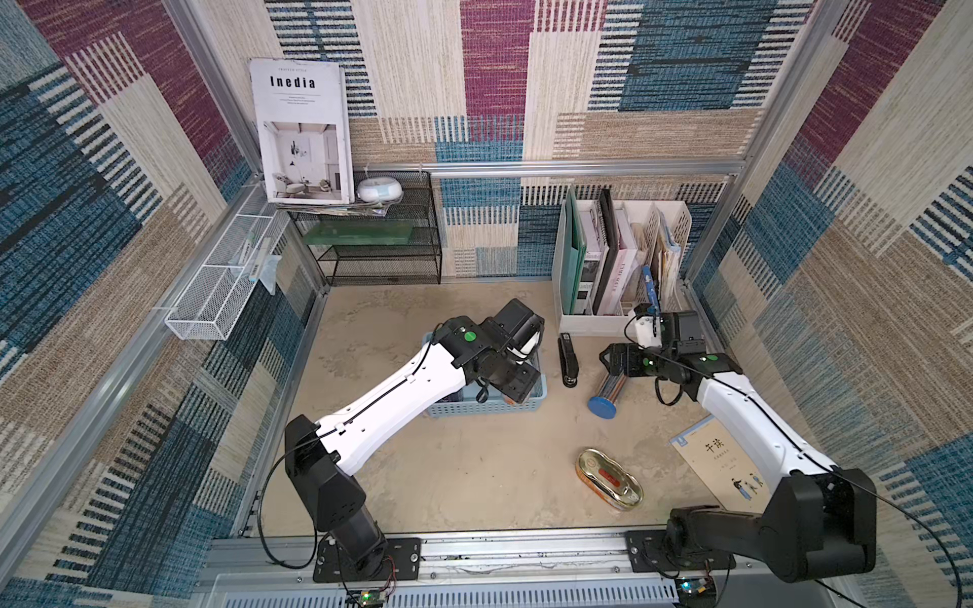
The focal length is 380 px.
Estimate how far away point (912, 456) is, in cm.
61.1
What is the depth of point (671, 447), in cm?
88.5
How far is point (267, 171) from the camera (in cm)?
80.5
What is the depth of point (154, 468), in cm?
64.9
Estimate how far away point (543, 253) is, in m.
1.21
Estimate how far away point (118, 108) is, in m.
0.59
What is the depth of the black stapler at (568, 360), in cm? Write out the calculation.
Actual span: about 15.1 cm
Opposite edges: (564, 332), (572, 388)
Span in the image = sqrt((572 - 564)^2 + (388 - 332)^2) = 57 px
Distance = focal length * actual span / span in the image = 380 * 15.1 / 57 = 100.7 cm
